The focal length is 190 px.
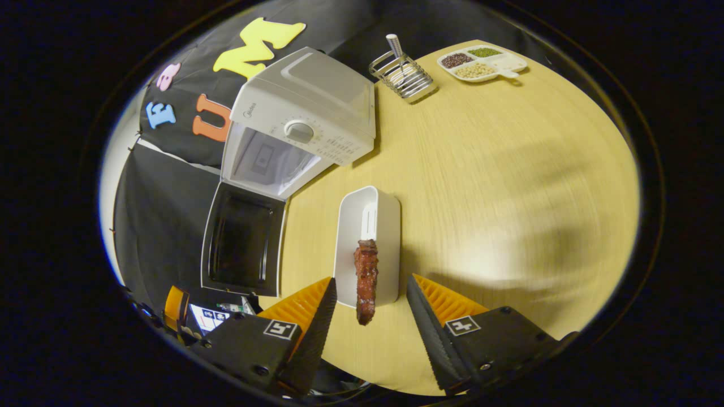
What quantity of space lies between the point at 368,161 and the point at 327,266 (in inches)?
8.72

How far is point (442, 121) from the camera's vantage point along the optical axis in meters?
0.215

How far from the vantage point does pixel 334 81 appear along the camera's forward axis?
255 mm

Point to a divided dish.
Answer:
[481,59]

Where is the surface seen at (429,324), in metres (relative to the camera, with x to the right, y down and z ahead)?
(0.037, 0.075, 0.077)

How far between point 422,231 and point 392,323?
0.131 m

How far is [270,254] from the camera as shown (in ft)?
1.528

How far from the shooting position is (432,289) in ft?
0.365

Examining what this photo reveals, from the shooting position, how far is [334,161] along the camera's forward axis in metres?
0.312

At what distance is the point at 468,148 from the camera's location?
0.178 m

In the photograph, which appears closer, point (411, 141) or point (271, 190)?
point (411, 141)

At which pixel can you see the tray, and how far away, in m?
[367,226], 0.240 m

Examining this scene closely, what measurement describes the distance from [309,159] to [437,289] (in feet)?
1.371

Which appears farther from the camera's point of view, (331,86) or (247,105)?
(331,86)

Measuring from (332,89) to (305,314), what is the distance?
0.337m

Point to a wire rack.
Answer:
(403,76)

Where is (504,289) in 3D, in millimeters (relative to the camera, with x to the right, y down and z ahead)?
(123, 80, 106)

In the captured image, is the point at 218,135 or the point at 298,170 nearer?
the point at 298,170

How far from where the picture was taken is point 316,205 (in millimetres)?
403

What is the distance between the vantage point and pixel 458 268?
149 millimetres
